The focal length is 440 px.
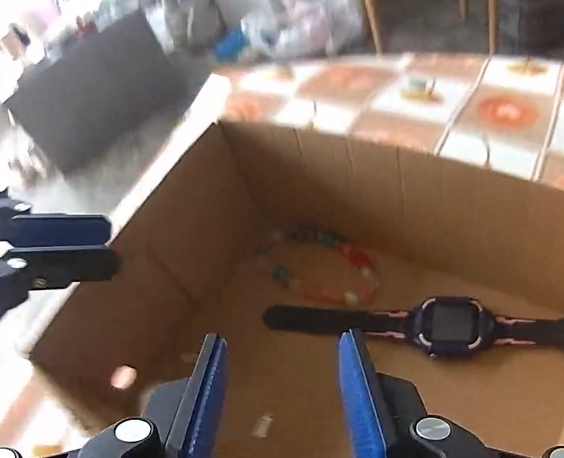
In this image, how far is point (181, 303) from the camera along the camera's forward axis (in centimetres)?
33.6

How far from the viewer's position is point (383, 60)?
0.515 meters

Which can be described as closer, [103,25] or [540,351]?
[540,351]

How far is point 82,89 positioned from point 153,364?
3.992ft

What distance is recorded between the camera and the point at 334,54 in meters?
1.388

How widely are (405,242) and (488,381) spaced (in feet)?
0.379

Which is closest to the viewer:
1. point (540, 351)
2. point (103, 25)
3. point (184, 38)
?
point (540, 351)

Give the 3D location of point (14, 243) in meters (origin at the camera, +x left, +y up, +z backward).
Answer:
(0.132, -0.007, -0.191)

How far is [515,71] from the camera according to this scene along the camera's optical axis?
434 mm

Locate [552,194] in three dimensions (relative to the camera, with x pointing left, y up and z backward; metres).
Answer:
(-0.143, 0.019, -0.204)

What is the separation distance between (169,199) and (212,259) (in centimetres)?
7.4

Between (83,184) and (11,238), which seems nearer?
(11,238)

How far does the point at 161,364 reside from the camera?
0.332m

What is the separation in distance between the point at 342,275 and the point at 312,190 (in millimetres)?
68

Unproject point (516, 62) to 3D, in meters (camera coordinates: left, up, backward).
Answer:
(-0.275, 0.199, -0.445)

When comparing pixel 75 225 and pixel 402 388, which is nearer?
pixel 402 388

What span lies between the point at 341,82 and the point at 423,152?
0.290 metres

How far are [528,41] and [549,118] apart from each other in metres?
1.002

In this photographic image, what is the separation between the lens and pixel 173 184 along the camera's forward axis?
29.9 centimetres

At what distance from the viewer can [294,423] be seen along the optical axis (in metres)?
0.276

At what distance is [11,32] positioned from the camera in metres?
1.288

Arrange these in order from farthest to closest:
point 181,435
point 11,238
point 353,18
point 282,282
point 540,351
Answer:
1. point 353,18
2. point 282,282
3. point 540,351
4. point 11,238
5. point 181,435

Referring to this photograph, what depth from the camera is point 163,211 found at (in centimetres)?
29.8
